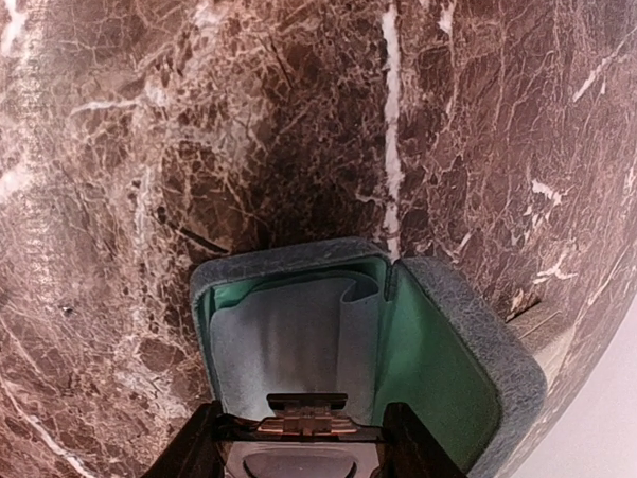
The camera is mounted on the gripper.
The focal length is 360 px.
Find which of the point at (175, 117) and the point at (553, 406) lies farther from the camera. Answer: Out of the point at (175, 117) and the point at (553, 406), the one further from the camera is the point at (553, 406).
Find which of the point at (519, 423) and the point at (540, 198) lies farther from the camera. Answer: Out of the point at (519, 423) and the point at (540, 198), the one further from the camera is the point at (540, 198).
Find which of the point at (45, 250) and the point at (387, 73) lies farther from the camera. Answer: Out of the point at (45, 250) and the point at (387, 73), the one further from the camera is the point at (387, 73).
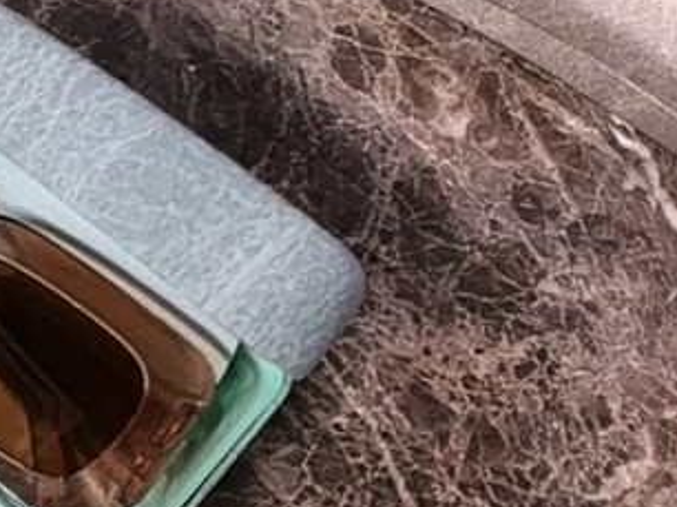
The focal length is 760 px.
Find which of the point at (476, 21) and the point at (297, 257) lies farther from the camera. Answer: Out of the point at (476, 21) and the point at (297, 257), the one further from the camera is the point at (476, 21).
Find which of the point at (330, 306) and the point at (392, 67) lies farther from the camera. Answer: Out of the point at (330, 306) and the point at (392, 67), the one further from the camera is the point at (392, 67).
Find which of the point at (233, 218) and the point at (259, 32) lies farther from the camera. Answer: Out of the point at (233, 218) and the point at (259, 32), the one further from the camera is the point at (259, 32).
